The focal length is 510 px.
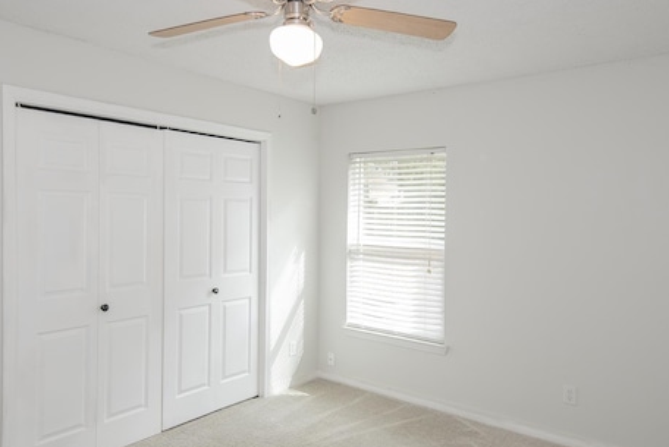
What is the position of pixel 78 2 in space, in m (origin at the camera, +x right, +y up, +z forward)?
(-1.22, 1.06, 2.40)

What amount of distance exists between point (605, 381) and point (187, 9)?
3.34 m

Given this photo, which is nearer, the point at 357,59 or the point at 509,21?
the point at 509,21

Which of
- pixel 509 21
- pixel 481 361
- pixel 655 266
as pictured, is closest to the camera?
pixel 509 21

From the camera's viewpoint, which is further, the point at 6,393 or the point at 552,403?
the point at 552,403

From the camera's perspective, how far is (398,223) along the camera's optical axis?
14.2 feet

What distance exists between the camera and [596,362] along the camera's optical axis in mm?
3430

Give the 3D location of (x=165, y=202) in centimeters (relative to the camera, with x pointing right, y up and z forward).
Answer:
(-116, 14, 348)

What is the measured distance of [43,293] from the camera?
2.87 m

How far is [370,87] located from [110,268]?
7.56ft

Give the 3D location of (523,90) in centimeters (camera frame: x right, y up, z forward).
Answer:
(133, 94, 369)

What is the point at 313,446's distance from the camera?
338 centimetres

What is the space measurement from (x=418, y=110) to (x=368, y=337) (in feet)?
6.43

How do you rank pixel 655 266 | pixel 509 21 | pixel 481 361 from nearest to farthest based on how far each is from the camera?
1. pixel 509 21
2. pixel 655 266
3. pixel 481 361

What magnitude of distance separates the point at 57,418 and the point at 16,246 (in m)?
1.04

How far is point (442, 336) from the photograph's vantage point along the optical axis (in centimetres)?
411

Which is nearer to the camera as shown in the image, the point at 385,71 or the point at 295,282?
the point at 385,71

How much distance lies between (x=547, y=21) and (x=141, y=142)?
249 centimetres

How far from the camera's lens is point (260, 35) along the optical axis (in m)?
2.86

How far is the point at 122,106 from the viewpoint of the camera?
10.4ft

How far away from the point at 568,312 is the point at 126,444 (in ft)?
9.97

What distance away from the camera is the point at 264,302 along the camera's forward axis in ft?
13.9

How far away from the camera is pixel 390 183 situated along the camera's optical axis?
172 inches
